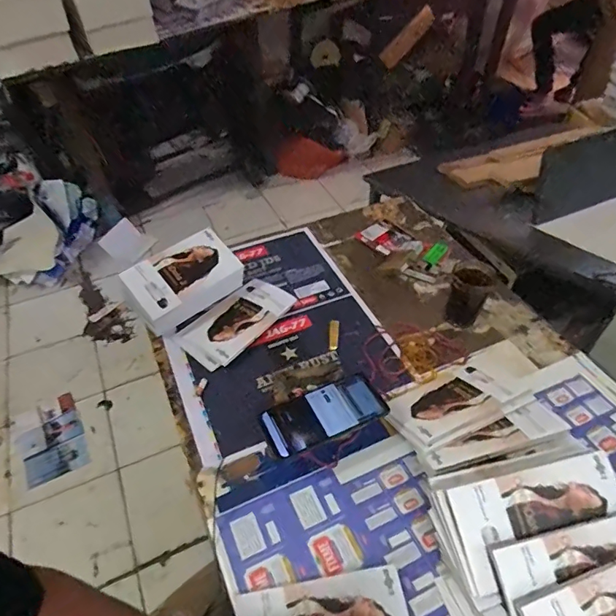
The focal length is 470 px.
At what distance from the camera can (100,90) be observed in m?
1.831

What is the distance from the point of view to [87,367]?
1.682 metres

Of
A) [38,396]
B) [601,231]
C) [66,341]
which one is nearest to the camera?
[601,231]

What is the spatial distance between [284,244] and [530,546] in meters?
0.628

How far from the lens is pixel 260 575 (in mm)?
526

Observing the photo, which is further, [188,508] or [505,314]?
[188,508]

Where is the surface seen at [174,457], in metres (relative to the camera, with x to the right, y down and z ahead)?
(-0.399, 0.447, 1.392)

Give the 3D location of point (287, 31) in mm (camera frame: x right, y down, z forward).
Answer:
(-97, -1268, 2160)

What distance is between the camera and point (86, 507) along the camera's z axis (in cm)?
132.4

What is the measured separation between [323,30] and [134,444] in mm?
2005

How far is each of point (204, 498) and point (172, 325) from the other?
11.62 inches

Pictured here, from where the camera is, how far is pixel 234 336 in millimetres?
746

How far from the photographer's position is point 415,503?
578 millimetres

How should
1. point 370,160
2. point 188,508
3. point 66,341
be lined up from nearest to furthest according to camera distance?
point 188,508 → point 66,341 → point 370,160

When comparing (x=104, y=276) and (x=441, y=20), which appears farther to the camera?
(x=441, y=20)

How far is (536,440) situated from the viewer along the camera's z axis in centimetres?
57.3

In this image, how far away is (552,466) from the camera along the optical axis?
507 mm

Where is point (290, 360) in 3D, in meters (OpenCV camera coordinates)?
(-0.028, 0.083, 0.732)

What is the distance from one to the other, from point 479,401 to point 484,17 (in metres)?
2.441

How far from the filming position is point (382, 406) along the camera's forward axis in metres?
0.623

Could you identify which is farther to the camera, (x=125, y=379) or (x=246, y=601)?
(x=125, y=379)

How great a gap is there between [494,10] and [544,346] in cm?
227.0

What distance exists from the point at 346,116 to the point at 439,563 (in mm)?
2126
